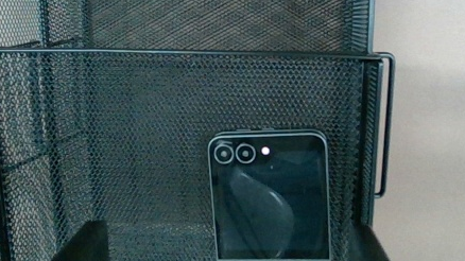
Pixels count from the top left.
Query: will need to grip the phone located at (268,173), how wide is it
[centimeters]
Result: From the image, the width of the phone located at (268,173) is estimated at 7.0 cm.
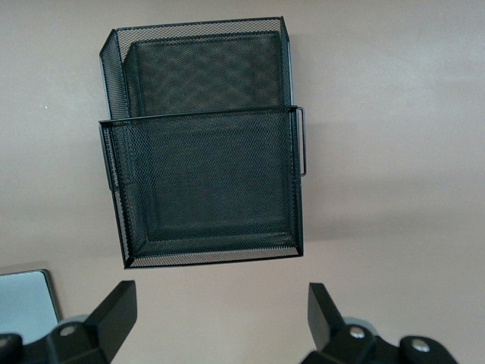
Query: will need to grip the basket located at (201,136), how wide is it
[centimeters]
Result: From the image, the width of the basket located at (201,136) is estimated at 25.3 cm.
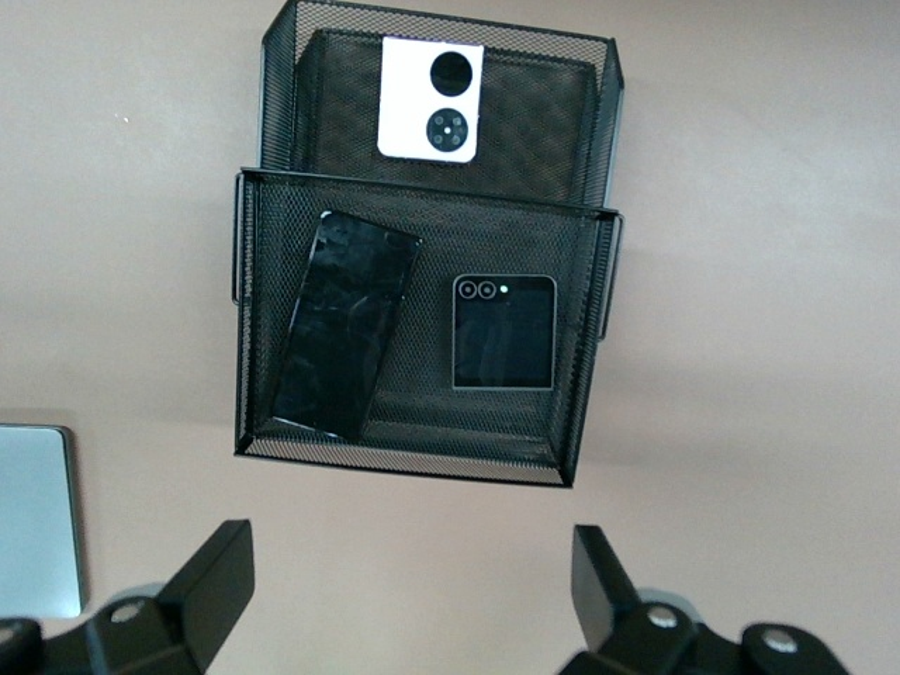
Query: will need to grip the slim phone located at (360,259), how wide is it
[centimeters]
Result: From the image, the width of the slim phone located at (360,259) is estimated at 7.0 cm.
